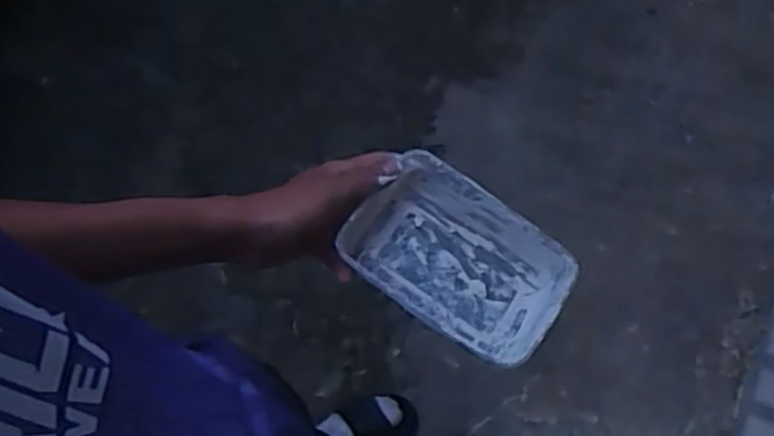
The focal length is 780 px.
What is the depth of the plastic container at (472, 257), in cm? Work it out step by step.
Edge pixels: (366, 198), (549, 329)
True size ~ 17.7 cm
Apparent size = sqrt((549 - 366)**2 + (329 - 198)**2) = 225 px
Depth = focal length * true size / apparent size = 780 * 17.7 / 225 = 61.4 cm
